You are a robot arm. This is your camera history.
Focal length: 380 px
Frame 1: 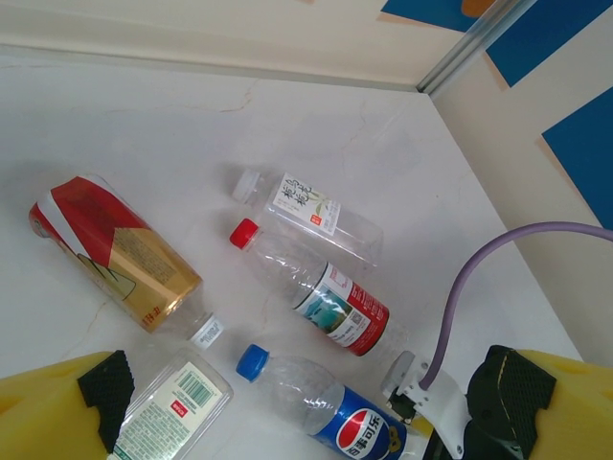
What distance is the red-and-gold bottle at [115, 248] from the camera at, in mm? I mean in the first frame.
302 millimetres
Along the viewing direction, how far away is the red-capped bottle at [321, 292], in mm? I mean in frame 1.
390 millimetres
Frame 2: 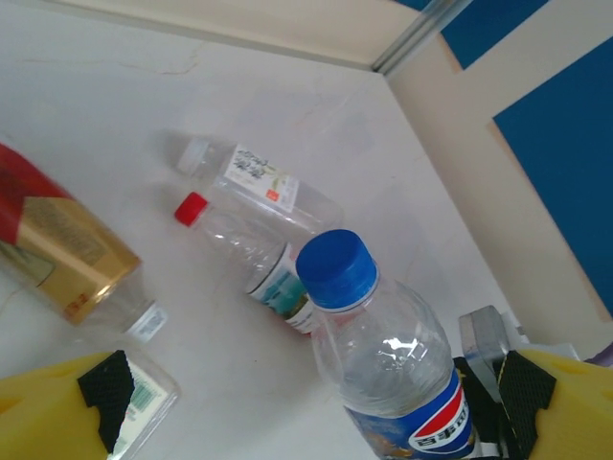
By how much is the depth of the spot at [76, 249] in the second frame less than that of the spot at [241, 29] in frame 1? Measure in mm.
275 millimetres
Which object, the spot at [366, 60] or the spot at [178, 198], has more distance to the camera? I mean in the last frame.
the spot at [366, 60]
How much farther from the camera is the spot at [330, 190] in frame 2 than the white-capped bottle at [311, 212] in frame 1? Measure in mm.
97 millimetres
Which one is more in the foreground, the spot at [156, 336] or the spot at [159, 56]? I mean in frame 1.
the spot at [156, 336]
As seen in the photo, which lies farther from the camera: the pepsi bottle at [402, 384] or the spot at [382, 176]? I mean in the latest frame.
the spot at [382, 176]
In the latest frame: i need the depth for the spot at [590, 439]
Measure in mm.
64 millimetres
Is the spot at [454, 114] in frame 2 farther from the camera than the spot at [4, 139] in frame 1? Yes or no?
yes
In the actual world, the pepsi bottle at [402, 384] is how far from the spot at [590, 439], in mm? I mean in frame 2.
119 millimetres
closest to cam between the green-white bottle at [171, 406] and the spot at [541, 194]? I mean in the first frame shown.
the green-white bottle at [171, 406]
